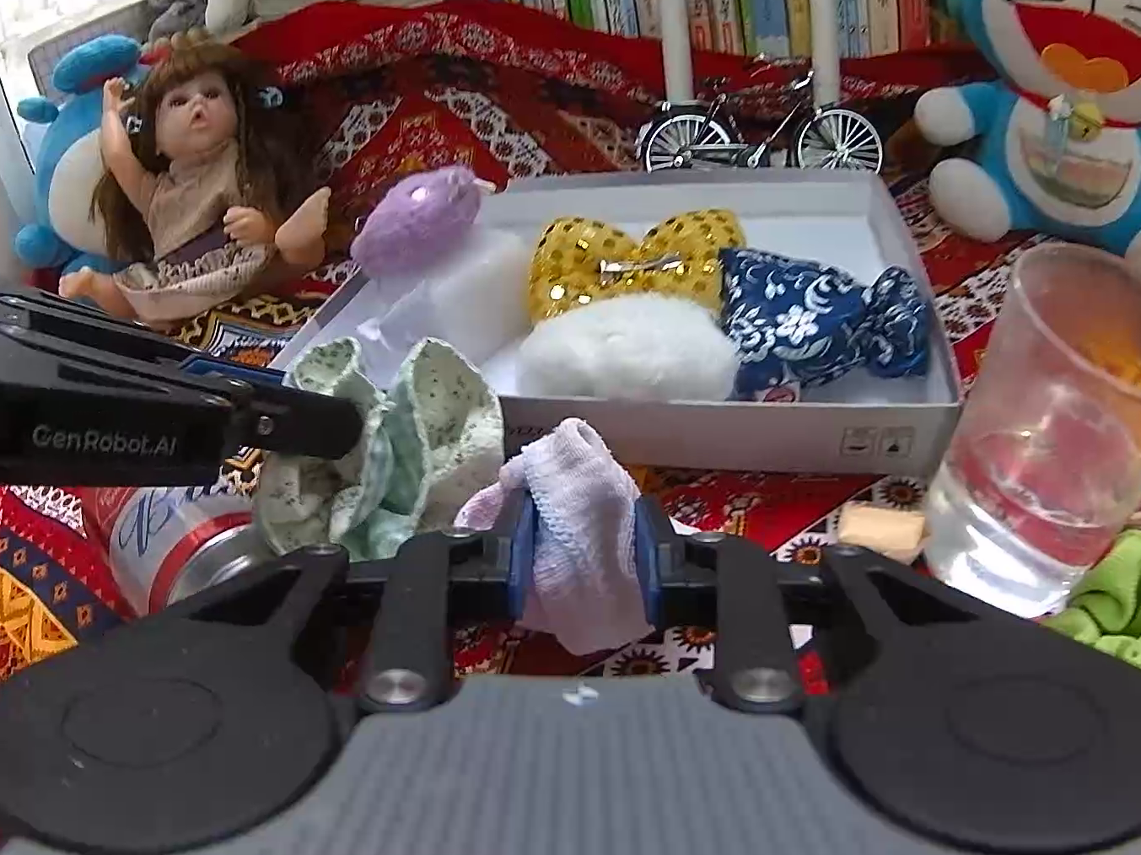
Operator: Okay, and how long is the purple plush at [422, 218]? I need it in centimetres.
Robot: 7.1 cm
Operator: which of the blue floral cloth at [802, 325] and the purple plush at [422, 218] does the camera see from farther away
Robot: The purple plush
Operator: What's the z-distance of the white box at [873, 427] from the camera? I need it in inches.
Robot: 7.9 in
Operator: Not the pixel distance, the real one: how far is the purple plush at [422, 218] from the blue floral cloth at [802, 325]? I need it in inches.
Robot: 6.9 in
